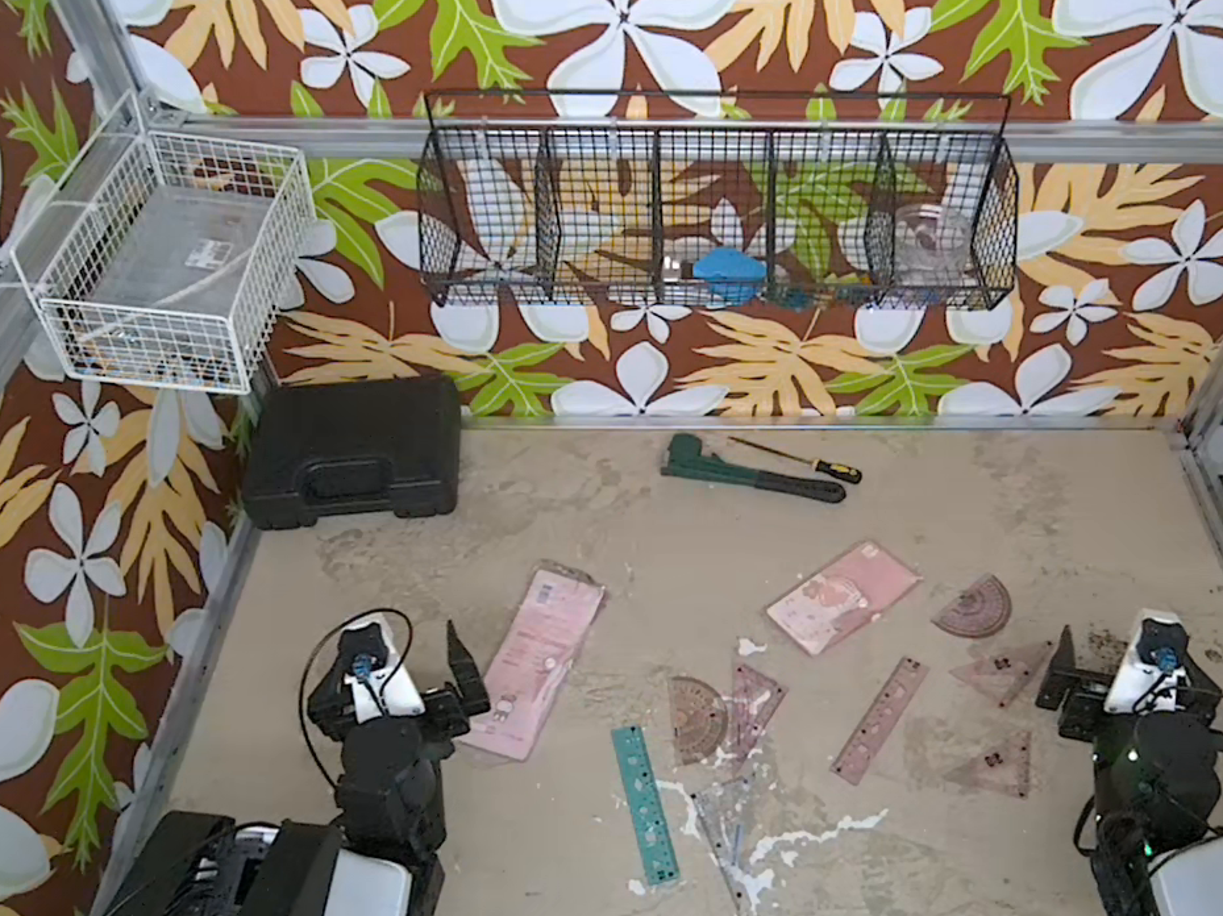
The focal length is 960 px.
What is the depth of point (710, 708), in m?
0.980
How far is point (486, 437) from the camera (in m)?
1.231
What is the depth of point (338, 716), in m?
0.793
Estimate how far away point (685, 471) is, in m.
1.170
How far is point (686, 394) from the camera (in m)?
1.247
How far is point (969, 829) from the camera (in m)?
0.906
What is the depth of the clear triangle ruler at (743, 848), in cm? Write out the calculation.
Opposite edges: (743, 783), (743, 914)
True span ≈ 11.6 cm
Span in the image = 914 - 783 = 131 px
Distance from the camera = focal length · true span / span in the image = 960 · 11.6 / 131 = 85.0 cm
